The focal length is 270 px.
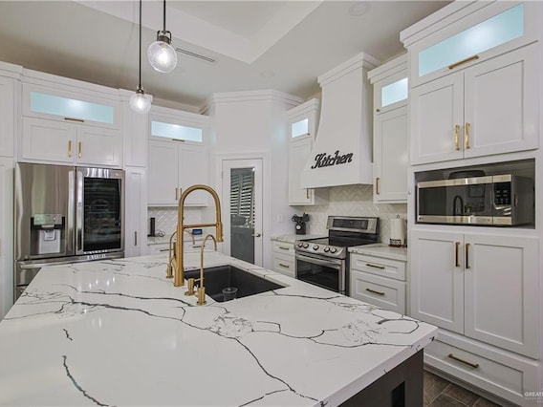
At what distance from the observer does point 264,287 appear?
158 cm

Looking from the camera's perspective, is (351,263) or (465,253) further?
(351,263)

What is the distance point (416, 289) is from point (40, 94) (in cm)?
403

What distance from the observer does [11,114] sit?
2.67m

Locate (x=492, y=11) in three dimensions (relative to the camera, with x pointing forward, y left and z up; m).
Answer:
(1.75, -1.43, 1.24)

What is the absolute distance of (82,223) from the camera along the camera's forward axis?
281 cm

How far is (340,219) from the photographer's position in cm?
347

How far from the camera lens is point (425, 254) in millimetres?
2079

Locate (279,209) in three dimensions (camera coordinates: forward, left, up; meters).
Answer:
(3.88, -0.12, -0.09)

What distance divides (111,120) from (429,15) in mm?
3343

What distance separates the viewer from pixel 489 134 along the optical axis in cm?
175

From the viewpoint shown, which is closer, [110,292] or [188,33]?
[110,292]

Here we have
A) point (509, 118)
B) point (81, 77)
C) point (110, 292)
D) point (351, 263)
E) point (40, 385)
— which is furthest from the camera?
point (81, 77)

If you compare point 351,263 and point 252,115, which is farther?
point 252,115

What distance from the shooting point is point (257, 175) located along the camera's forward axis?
3.81 meters

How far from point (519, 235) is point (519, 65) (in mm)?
1029

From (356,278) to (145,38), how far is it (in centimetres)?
312

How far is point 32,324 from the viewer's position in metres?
0.94

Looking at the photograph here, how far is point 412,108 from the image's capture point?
7.13 ft

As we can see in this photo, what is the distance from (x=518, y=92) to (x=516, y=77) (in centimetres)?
9

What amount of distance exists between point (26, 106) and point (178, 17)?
69.7 inches

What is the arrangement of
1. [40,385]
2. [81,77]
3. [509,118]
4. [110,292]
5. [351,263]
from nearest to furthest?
[40,385] < [110,292] < [509,118] < [351,263] < [81,77]

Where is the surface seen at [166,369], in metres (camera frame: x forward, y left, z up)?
(0.68, 0.26, -0.41)
